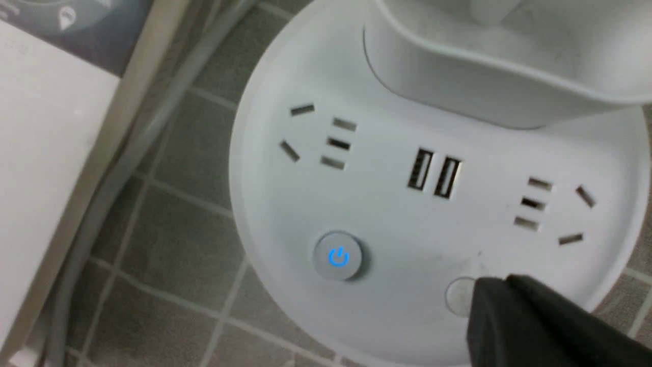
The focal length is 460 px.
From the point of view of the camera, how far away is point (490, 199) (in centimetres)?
14.6

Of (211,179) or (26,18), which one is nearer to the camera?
(26,18)

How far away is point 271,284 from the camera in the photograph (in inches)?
6.13

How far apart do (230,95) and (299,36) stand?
0.04m

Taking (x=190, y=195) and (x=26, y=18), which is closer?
(x=26, y=18)

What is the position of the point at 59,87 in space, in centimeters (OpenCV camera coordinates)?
(-8.7, -3.3, 14.6)

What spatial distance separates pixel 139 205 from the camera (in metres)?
0.18

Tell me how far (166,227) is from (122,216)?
18 millimetres

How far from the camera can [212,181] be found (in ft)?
0.60

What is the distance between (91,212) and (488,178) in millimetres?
137

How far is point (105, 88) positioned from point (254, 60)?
55 mm

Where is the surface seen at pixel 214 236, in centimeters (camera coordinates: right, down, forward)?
(-4.8, 1.8, 18.4)

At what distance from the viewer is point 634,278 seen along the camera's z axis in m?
0.18

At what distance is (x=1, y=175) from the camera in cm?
14.8

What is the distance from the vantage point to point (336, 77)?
147 mm

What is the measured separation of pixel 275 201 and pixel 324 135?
0.03m

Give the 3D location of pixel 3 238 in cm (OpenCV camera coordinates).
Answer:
(-10.6, 1.5, 14.8)

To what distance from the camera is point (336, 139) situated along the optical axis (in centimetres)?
14.8

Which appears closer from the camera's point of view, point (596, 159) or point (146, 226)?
point (596, 159)

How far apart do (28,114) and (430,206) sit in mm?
131

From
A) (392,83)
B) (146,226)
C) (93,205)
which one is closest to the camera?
(392,83)

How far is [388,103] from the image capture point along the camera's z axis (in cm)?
14.6

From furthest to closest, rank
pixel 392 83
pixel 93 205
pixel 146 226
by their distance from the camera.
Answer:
1. pixel 146 226
2. pixel 93 205
3. pixel 392 83
